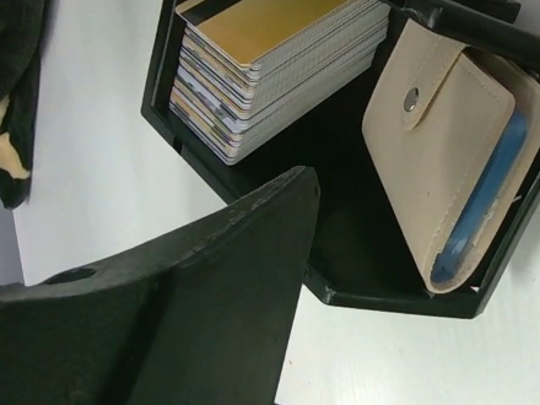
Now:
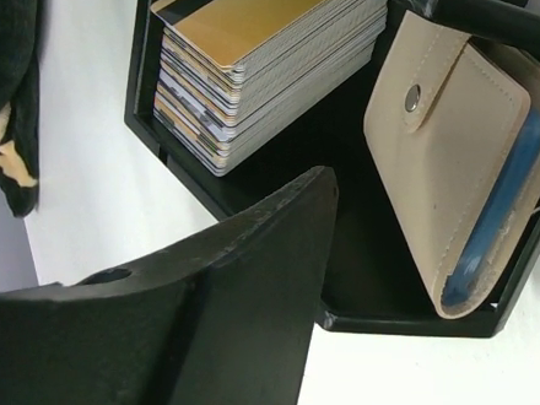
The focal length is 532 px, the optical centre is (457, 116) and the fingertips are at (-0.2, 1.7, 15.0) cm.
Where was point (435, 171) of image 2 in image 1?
[429, 163]
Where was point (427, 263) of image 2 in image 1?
[419, 243]
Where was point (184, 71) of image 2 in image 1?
[202, 68]
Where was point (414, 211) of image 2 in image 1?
[407, 197]
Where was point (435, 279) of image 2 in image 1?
[425, 257]
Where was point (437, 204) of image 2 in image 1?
[430, 191]
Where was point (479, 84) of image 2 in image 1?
[471, 88]
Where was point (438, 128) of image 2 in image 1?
[433, 126]
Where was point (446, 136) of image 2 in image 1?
[439, 133]
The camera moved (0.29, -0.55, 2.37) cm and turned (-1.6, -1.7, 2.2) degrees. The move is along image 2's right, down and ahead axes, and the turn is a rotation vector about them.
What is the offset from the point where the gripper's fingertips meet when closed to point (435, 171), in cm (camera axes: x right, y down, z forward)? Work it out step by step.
In image 1: (429, 163)
Lens distortion: small
Corrected for the turn = (429, 163) rotated by (1.6, 1.7, -2.2) degrees = (446, 149)
Shift in y = 149 - 171 = -22 px
Pixels from centre = 149 - 116 = 33 px
Depth = (focal length * move down - pixels from centre * move ahead) / shift = (532 * (-0.55) - 33 * 2.37) / (-22) = (-292.6 - 78.21) / (-22) = -370.81 / (-22) = 16.9 cm
Right of the camera = (x - centre x) * depth / focal length = (435 - 457) * 16.9 / 532 = -0.7 cm
Down from the camera = (y - centre y) * depth / focal length = (171 - 116) * 16.9 / 532 = 1.7 cm
Offset = (right, down, depth) - fingertips = (-0.7, 1.7, 16.9) - (-0.2, 1.7, 15.0) = (-0.5, 0.0, 1.9) cm
Between the fingers? maybe
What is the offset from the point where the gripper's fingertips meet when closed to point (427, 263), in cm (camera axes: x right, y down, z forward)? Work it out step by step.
In image 1: (419, 243)
Lens distortion: small
Corrected for the turn = (419, 243) rotated by (1.6, 1.7, -2.2) degrees = (440, 228)
Shift in y = 228 - 263 = -35 px
Pixels from centre = 228 - 116 = 112 px
Depth = (focal length * move down - pixels from centre * move ahead) / shift = (532 * (-0.55) - 112 * 2.37) / (-35) = (-292.6 - 265.44) / (-35) = -558.04 / (-35) = 15.9 cm
Right of the camera = (x - centre x) * depth / focal length = (427 - 457) * 15.9 / 532 = -0.9 cm
Down from the camera = (y - centre y) * depth / focal length = (263 - 116) * 15.9 / 532 = 4.4 cm
Offset = (right, down, depth) - fingertips = (-0.9, 4.4, 15.9) - (-0.2, 1.7, 15.0) = (-0.7, 2.7, 0.9) cm
Between the fingers? no
